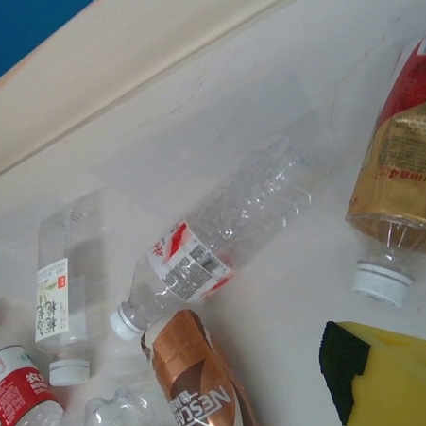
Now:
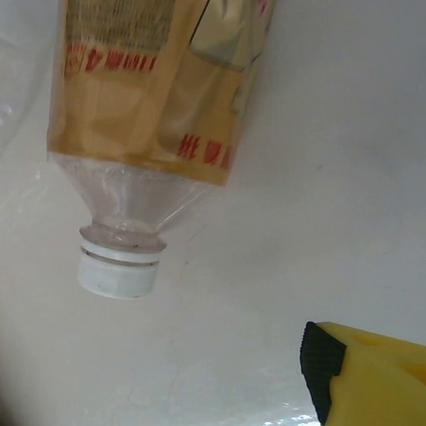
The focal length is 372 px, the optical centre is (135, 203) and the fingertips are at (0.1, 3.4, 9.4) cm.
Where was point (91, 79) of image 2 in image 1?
[392, 181]
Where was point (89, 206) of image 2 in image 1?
[366, 248]
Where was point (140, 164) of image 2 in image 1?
[415, 221]
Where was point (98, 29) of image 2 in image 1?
[397, 162]
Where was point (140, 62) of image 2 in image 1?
[418, 177]
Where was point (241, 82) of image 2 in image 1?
out of view
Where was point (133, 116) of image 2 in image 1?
[414, 199]
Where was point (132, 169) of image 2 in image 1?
[410, 223]
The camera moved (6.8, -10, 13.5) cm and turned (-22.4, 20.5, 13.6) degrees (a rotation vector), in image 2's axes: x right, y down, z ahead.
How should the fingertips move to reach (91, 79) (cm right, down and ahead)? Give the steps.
Same point in image 1: (392, 181)
Lens distortion: small
Without the rotation = (392, 181) rotated by (22.4, -20.5, -13.6) degrees = (219, -5)
Disparity in x = 219 - 91 = 128 px
Pixels from centre = 219 - 135 = 84 px
Depth = (focal length * move right - pixels from centre * move ahead) / disparity = (372 * 6.8 - 84 * 13.5) / 128 = (2529.6 - 1134) / 128 = 1395.6 / 128 = 10.9 cm
Right of the camera = (x - centre x) * depth / focal length = (91 - 135) * 10.9 / 372 = -1.3 cm
Down from the camera = (y - centre y) * depth / focal length = (79 - 203) * 10.9 / 372 = -3.6 cm
Offset = (right, down, depth) - fingertips = (-1.3, -3.6, 10.9) - (0.1, 3.4, 9.4) = (-1.4, -7.0, 1.5) cm
Is that point where the fingertips would close? no
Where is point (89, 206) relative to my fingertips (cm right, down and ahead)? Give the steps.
Same point in image 1: (366, 248)
Lens distortion: small
Without the rotation = (366, 248) rotated by (22.4, -20.5, -13.6) degrees = (203, 67)
Disparity in y = 67 - 206 = -139 px
Pixels from centre = 67 - 203 = -136 px
Depth = (focal length * move down - pixels from centre * move ahead) / disparity = (372 * (-10) - (-136) * 13.5) / (-139) = (-3720 - (-1836)) / (-139) = -1884 / (-139) = 13.6 cm
Right of the camera = (x - centre x) * depth / focal length = (89 - 135) * 13.6 / 372 = -1.7 cm
Down from the camera = (y - centre y) * depth / focal length = (206 - 203) * 13.6 / 372 = 0.1 cm
Offset = (right, down, depth) - fingertips = (-1.7, 0.1, 13.6) - (0.1, 3.4, 9.4) = (-1.8, -3.3, 4.2) cm
Is that point where the fingertips would close? no
